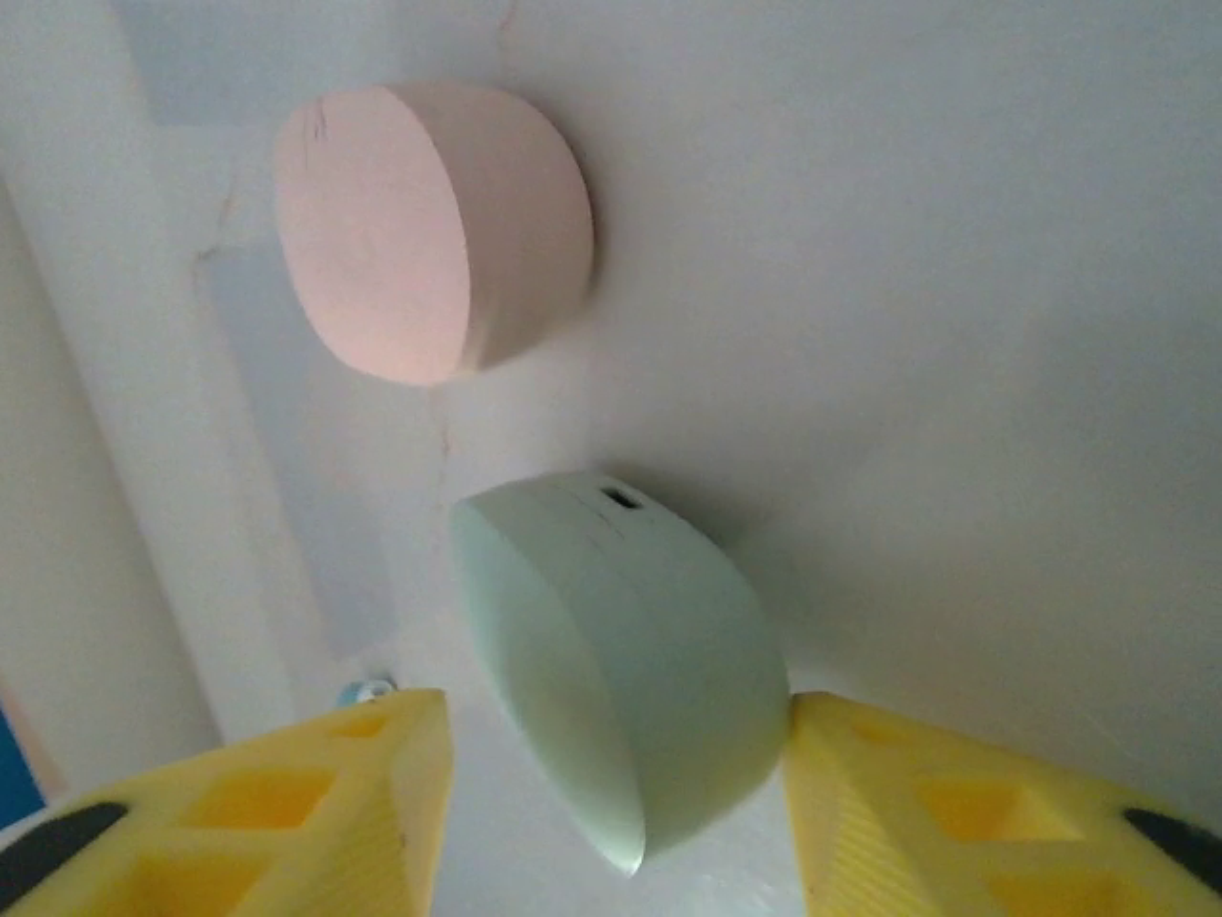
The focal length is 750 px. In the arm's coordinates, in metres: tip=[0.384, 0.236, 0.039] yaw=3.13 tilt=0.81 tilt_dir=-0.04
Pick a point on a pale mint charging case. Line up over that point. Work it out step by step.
Pale mint charging case: pixel (625, 644)
Spot straight below the gripper: (618, 726)
Gap right in the image ≈ 0.006 m
Gap up in the image ≈ 0.019 m
Image right, in the arm's axes = (cos(yaw), sin(yaw)) = (cos(3.13), sin(3.13)) = (-1.000, 0.012)
Image up, in the arm's axes = (-sin(yaw), cos(yaw)) = (-0.012, -1.000)
Move = gap right · image right + gap up · image up = 0.006 · (-1.000, 0.012) + 0.019 · (-0.012, -1.000) = (-0.006, -0.019) m
New position = tip + move = (0.384, 0.236) + (-0.006, -0.019) = (0.378, 0.217) m
Distance to move = √((-0.006)² + (-0.019)²) = 0.01992 m
Lined up to begin with (within 0.02 m)? 0.01992 < 0.02, so yes
